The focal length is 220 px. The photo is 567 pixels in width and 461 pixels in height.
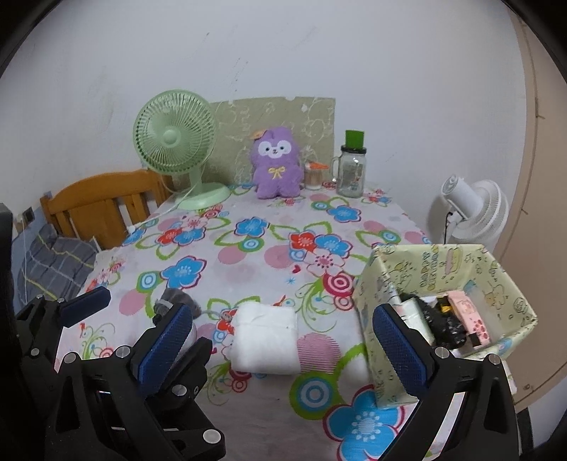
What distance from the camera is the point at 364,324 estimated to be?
0.740ft

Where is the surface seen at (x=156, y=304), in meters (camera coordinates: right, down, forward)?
(-0.160, 0.079, 0.238)

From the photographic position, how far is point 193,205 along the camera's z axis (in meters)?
0.553

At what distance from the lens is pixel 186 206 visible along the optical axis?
1.822ft

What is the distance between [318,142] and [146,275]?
59.5 centimetres

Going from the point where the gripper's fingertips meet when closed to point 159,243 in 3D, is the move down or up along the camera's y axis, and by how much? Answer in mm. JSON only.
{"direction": "up", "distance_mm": 36}

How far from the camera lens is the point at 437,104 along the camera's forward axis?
0.508 meters

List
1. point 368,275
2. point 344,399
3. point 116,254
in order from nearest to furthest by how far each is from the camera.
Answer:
point 344,399 → point 368,275 → point 116,254

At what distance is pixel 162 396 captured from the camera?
0.217 feet

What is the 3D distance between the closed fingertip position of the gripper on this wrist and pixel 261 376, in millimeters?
131

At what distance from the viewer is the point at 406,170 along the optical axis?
0.662 meters

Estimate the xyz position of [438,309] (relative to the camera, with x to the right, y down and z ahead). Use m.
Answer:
(0.205, 0.086, 0.221)

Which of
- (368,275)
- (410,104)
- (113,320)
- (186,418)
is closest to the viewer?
(186,418)

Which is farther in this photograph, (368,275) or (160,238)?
(160,238)

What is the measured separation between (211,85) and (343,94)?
0.407 metres

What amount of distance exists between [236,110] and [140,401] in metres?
0.703

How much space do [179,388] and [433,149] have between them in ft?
2.958

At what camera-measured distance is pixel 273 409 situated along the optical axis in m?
0.170

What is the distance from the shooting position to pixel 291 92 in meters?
0.541

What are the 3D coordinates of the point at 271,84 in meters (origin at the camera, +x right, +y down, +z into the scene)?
(-0.032, -0.471, 0.525)

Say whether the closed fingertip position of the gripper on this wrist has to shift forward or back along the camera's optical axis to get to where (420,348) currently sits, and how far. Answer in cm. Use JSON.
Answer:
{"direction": "back", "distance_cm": 6.3}

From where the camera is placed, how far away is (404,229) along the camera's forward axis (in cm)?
43.4

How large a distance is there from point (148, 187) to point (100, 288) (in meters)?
0.656

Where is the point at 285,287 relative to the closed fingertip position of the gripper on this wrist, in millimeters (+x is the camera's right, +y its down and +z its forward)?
(5, 28, 186)

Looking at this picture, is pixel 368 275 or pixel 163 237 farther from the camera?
pixel 163 237

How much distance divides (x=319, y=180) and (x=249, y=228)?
287 millimetres

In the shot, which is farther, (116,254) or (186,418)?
(116,254)
